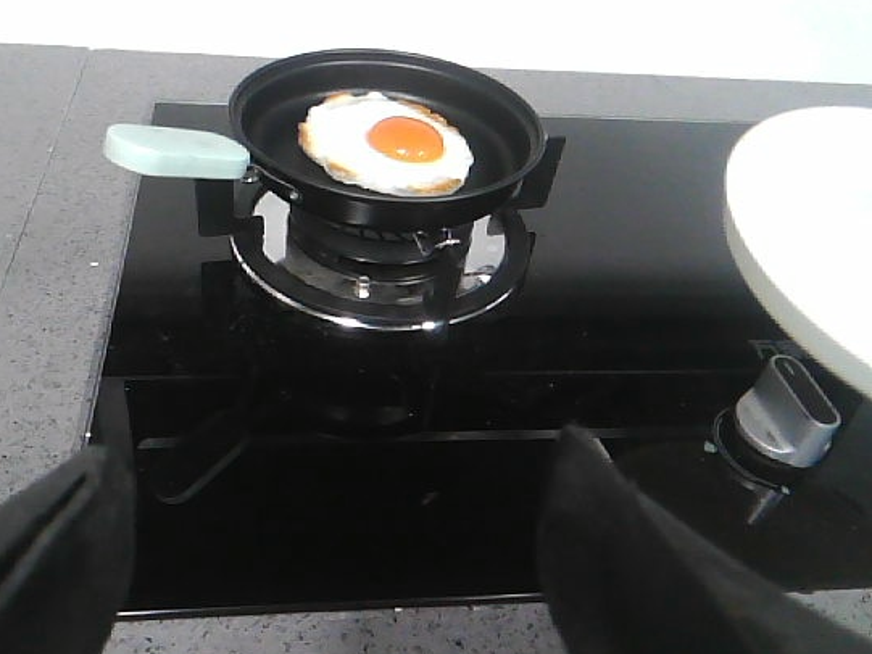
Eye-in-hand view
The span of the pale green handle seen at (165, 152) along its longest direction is 2.4 inches.
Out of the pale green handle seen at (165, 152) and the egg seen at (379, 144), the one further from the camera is the egg.
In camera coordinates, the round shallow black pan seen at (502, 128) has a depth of 17.3 inches.
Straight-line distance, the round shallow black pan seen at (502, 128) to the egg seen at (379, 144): 2.9 inches.
